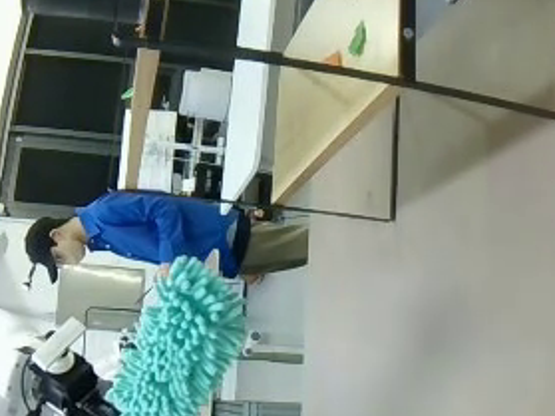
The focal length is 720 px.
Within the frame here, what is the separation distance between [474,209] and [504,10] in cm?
20.6

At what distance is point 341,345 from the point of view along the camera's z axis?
1.053m

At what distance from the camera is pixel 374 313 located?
36.67 inches

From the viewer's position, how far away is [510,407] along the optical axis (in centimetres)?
58.1

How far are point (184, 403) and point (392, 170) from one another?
0.414m

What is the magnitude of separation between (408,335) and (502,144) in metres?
0.273

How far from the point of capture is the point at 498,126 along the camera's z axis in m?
0.666

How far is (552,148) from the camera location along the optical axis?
0.569 meters

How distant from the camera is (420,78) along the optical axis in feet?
2.850

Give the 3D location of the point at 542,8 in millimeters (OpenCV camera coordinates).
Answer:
(235, -189, 608)

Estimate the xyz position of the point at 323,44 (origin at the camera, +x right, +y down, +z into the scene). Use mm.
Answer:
(43, -164, 704)

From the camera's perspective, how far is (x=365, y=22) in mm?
590

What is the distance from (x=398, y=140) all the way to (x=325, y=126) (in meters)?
0.270

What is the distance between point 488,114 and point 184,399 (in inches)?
16.50

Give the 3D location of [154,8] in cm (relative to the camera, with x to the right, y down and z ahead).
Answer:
(-8.9, -14.3, 49.4)

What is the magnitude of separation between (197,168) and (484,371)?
4.161 meters

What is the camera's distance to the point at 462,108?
2.448ft

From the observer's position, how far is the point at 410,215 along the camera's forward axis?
85.1 cm
